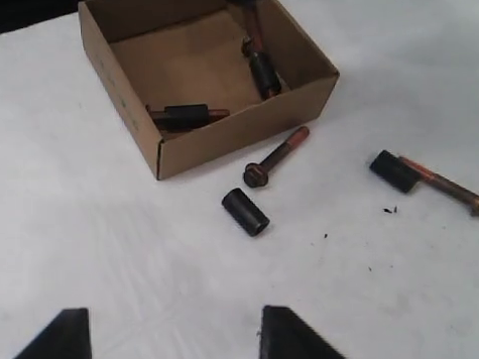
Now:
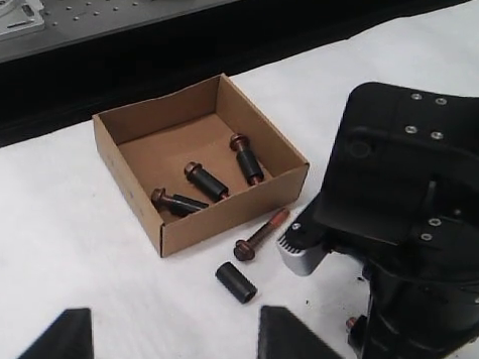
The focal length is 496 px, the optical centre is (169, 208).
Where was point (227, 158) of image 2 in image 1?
[238, 65]
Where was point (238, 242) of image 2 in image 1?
[249, 166]
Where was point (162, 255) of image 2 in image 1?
[159, 178]
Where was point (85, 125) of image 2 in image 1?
[70, 18]
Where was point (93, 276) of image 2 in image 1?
[79, 200]
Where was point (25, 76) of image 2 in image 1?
out of view
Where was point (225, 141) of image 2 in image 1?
[236, 44]
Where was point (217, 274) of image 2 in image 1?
[223, 202]
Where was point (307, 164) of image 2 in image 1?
[335, 74]
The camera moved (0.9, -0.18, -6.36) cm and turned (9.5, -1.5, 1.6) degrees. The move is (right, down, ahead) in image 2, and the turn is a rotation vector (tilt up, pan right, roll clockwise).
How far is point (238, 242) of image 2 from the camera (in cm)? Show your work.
Same point in image 1: (249, 166)
Lens distortion: small
Without the rotation = (249, 166) rotated by (-9.5, 1.5, -1.6) degrees = (262, 246)
Shift in x = 262 − 238 = 24 px
Pixels from centre = 262 − 169 = 93 px
Depth = (focal length × move right − pixels from centre × move ahead) ÷ shift = (496 × 0.9 − 93 × (-6.36)) ÷ 24 = (446.4 − (-591.48)) ÷ 24 = 1037.88 ÷ 24 = 43.2 cm
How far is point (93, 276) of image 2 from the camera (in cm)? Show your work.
Same point in image 1: (79, 200)
Lens distortion: small
Without the rotation = (79, 200) rotated by (-9.5, 1.5, -1.6) degrees = (92, 285)
Shift in y = 285 − 276 = 9 px, too small to triangulate
Depth by eye ≈ 42.5 cm
